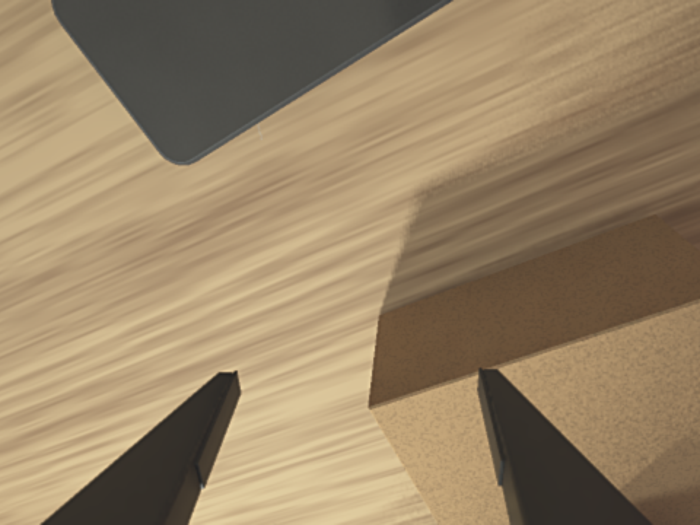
The distance from the camera to the point at [57, 411] comes out to 290 millimetres.
The distance from the point at [150, 61] to the box at pixel [597, 369] is 192 millimetres.
Measured in 3D, the distance from the point at [6, 270] to the point at [57, 411] is 86 millimetres.
Relative to the camera, the box at pixel [597, 369] sits at a depth of 166 millimetres.
